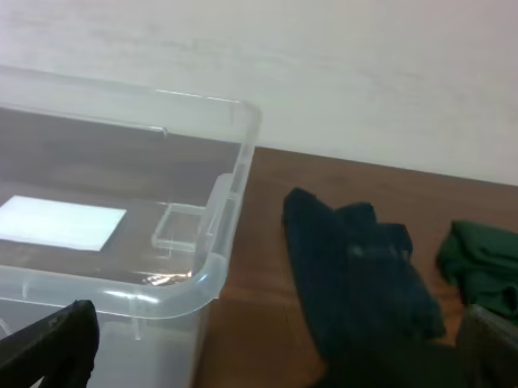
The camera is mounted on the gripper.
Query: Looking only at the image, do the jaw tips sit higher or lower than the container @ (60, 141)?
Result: lower
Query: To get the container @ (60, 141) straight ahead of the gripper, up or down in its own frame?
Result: down
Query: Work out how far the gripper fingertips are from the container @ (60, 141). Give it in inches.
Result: 15.2 in
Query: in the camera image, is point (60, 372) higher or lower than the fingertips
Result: lower
